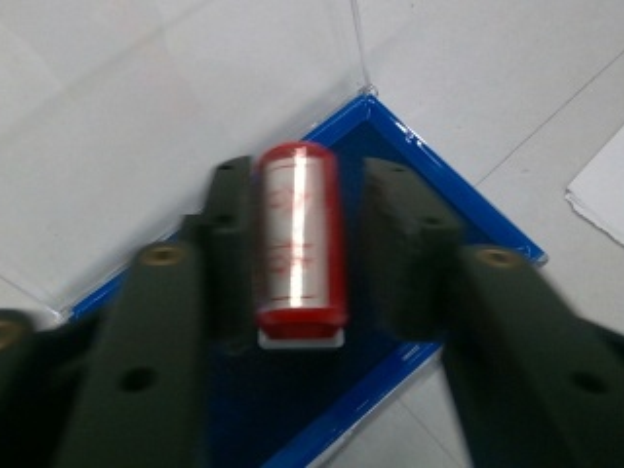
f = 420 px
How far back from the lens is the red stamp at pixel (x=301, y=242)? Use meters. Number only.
0.100
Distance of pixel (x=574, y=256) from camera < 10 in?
yes
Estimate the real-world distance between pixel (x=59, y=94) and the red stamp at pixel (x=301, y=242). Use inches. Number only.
6.0
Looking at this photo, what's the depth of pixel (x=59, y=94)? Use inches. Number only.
7.1
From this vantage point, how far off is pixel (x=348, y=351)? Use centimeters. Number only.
13.1
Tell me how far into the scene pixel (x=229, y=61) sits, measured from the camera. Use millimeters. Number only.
186
